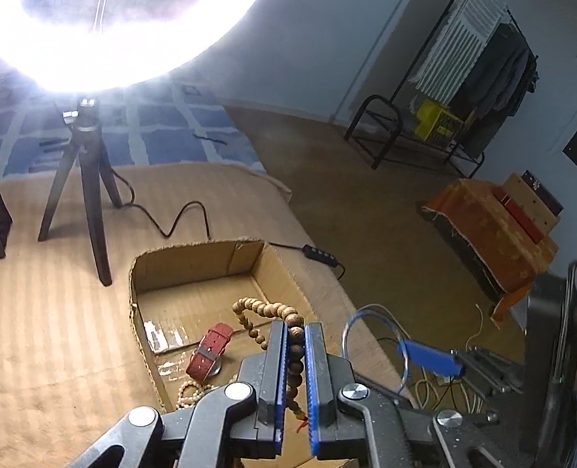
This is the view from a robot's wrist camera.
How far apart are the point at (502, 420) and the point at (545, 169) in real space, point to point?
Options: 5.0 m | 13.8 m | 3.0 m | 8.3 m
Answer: 3.0 m
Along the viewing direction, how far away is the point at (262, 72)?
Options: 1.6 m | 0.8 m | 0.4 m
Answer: 1.6 m
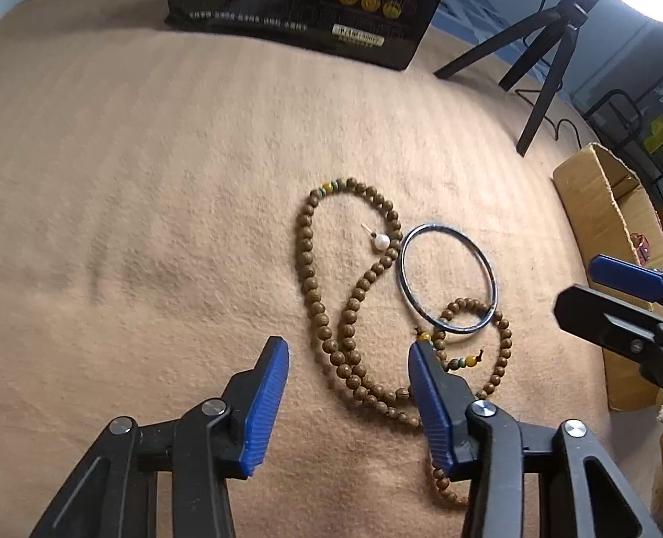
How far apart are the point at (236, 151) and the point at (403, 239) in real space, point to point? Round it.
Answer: 0.1 m
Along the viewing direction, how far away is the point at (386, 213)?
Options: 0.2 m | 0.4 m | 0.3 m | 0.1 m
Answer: 0.2 m
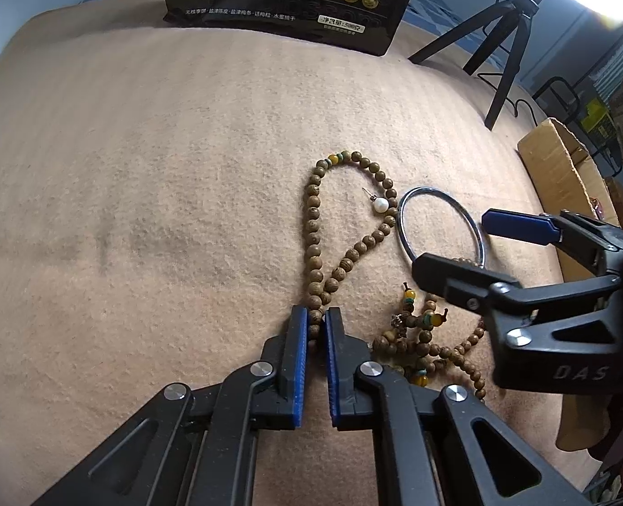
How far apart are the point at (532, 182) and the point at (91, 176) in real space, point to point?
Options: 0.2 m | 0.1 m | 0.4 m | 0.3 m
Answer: 0.4 m
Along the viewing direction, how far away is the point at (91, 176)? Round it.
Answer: 0.1 m
